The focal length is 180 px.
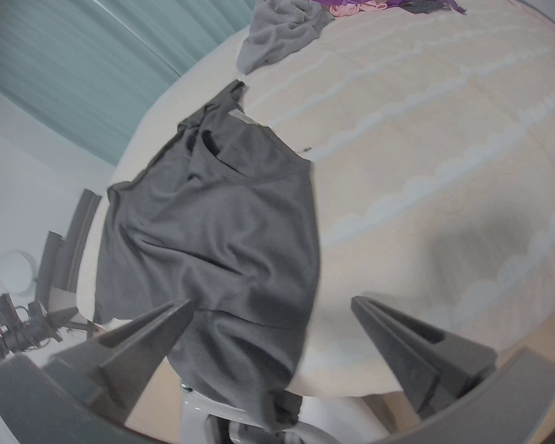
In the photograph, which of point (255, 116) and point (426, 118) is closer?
point (426, 118)

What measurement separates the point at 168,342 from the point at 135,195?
44.6 cm

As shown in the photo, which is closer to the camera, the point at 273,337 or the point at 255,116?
the point at 273,337

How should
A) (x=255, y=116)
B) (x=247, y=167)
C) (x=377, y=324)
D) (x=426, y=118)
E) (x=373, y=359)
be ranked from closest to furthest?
(x=377, y=324), (x=373, y=359), (x=426, y=118), (x=247, y=167), (x=255, y=116)

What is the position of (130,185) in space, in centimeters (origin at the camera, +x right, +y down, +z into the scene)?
(-40.5, -9.6, 40.8)

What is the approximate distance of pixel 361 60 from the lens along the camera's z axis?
6.75 inches

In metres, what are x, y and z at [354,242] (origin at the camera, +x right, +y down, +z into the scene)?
(0.053, 0.015, 0.120)

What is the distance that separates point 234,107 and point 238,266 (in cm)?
24.4

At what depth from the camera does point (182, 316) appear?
3.35 inches

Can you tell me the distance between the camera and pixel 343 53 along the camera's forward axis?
193mm

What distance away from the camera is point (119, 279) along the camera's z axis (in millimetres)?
278

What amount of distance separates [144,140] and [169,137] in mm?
337

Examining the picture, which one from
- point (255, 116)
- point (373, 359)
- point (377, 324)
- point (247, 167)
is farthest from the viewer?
point (255, 116)

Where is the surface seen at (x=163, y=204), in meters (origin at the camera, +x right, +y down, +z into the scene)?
(-0.190, -0.028, 0.272)

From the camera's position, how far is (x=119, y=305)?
25.2cm

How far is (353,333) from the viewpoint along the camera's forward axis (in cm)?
10.2

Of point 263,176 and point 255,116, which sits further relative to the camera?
point 255,116

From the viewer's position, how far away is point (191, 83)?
58.1 cm

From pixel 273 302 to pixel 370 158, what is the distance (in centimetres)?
13.2

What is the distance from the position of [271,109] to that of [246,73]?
18.3 cm

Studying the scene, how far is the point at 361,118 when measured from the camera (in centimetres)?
14.7

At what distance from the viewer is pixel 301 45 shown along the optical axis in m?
0.24

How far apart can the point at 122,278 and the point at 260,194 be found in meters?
0.33
